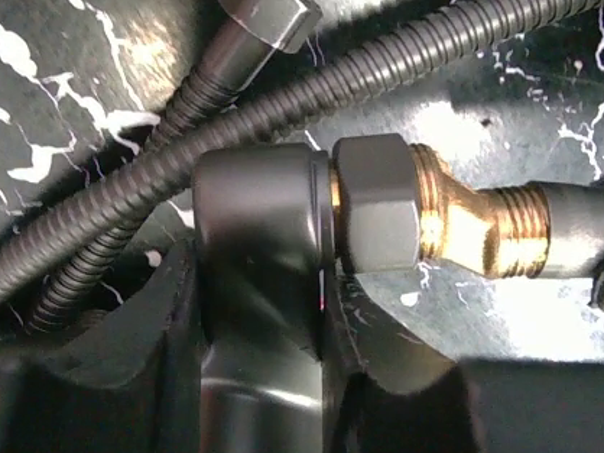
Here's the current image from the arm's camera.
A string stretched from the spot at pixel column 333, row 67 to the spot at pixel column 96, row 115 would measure 0.070 m.
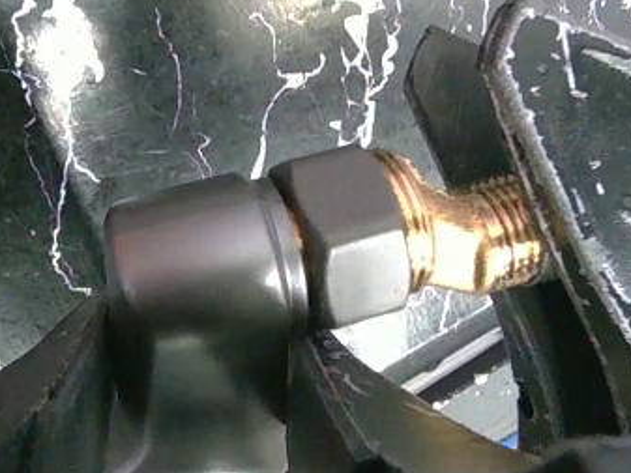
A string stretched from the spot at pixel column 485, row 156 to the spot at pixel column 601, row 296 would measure 0.031 m.
